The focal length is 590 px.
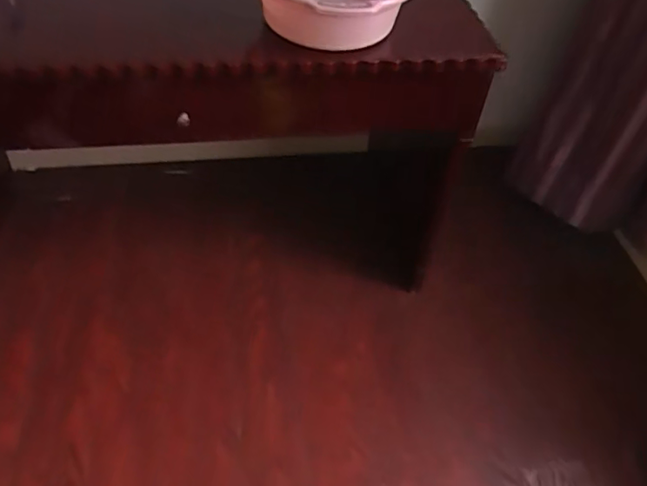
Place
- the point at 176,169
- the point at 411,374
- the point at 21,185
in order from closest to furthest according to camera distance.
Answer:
the point at 411,374 < the point at 21,185 < the point at 176,169

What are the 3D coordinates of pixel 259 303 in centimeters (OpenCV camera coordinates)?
(-17.5, 15.9, 164.1)

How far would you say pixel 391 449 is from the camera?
4.484ft

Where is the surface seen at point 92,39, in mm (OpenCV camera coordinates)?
(-533, -469, 1300)

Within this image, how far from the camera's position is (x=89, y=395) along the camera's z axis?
139.4cm

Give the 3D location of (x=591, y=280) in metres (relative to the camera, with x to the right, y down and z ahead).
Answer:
(0.765, 0.098, 1.708)

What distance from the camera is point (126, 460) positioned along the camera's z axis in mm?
1307

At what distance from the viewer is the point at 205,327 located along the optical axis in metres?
1.581

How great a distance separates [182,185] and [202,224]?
156 millimetres

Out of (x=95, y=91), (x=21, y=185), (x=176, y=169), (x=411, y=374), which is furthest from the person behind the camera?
(x=176, y=169)

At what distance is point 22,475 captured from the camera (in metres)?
1.235

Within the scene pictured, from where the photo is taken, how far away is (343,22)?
906 mm

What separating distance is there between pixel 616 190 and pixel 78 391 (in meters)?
1.474

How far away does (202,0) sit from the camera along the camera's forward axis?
1.316 meters

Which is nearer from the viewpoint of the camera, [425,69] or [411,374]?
[425,69]

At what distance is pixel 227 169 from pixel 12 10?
76.2cm

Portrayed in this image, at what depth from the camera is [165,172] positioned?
185.8cm

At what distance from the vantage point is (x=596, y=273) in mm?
1699

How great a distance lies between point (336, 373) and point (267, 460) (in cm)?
27.0

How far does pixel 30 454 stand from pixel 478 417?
1042 mm

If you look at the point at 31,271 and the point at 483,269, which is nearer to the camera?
the point at 31,271

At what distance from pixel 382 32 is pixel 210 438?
0.954m

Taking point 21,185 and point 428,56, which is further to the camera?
point 21,185
